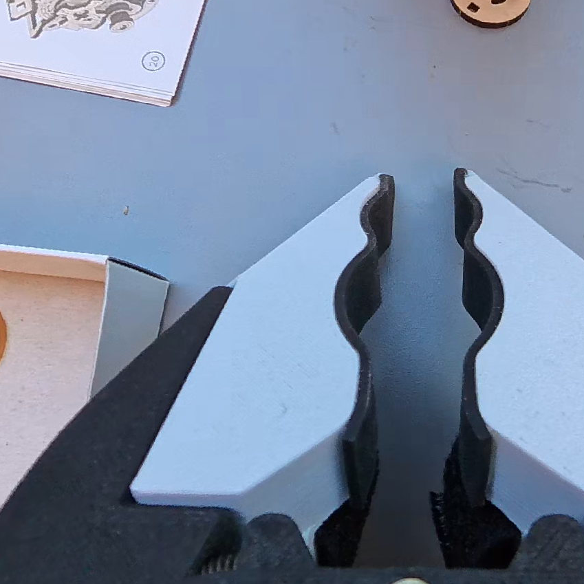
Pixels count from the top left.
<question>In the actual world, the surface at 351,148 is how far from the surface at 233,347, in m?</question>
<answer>0.086 meters.</answer>
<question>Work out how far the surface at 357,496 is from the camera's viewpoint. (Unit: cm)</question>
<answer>8.2 centimeters.</answer>
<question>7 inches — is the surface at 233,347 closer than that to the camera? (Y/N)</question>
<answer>Y.</answer>
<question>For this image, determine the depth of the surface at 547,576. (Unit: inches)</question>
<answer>2.0 inches.</answer>
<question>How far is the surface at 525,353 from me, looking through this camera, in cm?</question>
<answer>7.7 centimeters.</answer>
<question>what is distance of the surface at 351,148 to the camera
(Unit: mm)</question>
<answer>156 millimeters.</answer>
